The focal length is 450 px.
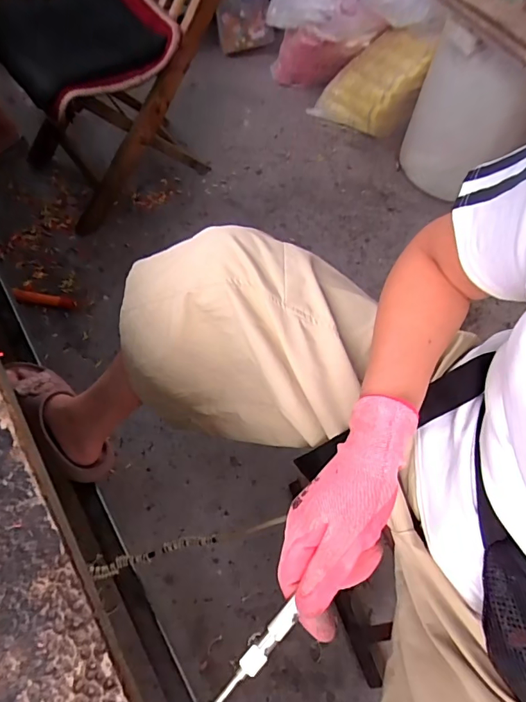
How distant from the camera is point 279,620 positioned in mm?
292

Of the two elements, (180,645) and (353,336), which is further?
(180,645)

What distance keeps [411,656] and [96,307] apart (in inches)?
36.35

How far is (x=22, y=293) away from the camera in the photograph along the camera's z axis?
40.85 inches

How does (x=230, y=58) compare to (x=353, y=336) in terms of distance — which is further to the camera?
(x=230, y=58)

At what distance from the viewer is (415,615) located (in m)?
0.431

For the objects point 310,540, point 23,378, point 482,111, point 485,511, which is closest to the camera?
point 310,540

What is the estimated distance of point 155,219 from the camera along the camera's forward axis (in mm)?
1158

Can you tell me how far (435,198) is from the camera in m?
1.294

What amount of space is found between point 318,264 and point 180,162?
821 mm

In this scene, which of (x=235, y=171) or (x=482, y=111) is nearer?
(x=482, y=111)

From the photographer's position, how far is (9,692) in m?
0.293

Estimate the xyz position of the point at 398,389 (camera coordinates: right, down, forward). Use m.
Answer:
(0.103, 0.029, 0.342)

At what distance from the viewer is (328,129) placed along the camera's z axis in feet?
4.554

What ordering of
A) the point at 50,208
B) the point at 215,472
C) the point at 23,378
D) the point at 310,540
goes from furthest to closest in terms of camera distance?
the point at 50,208 → the point at 215,472 → the point at 23,378 → the point at 310,540

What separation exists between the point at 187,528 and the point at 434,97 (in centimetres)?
117.4

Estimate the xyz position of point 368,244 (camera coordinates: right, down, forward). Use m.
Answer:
(0.285, -0.289, 1.213)

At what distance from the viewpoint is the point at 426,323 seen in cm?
36.3

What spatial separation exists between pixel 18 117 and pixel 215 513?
1.313 metres

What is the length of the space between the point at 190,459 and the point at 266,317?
518 mm

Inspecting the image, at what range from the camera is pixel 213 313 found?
21.55 inches

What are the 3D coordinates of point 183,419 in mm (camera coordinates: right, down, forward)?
(-123, 106, 688)

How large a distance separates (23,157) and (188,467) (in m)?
0.980
